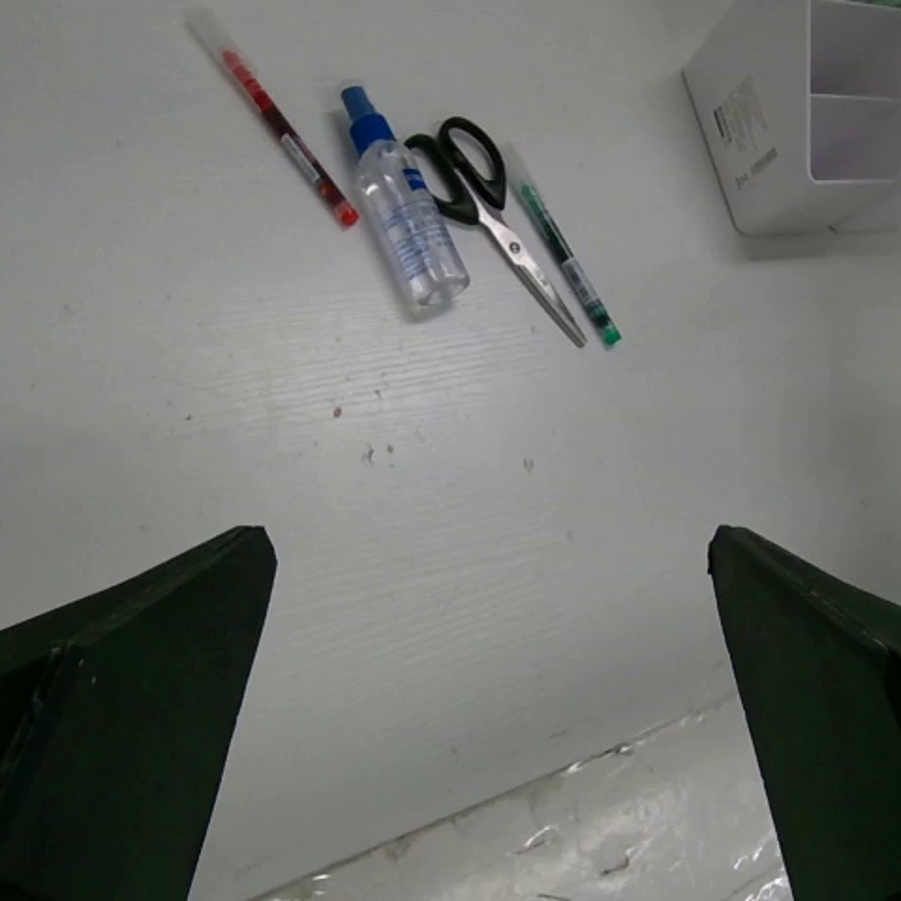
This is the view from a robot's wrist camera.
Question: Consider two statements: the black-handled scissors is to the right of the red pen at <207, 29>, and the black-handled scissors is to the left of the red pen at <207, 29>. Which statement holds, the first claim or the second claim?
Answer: the first claim

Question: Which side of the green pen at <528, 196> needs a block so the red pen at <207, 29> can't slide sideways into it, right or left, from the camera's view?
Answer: left

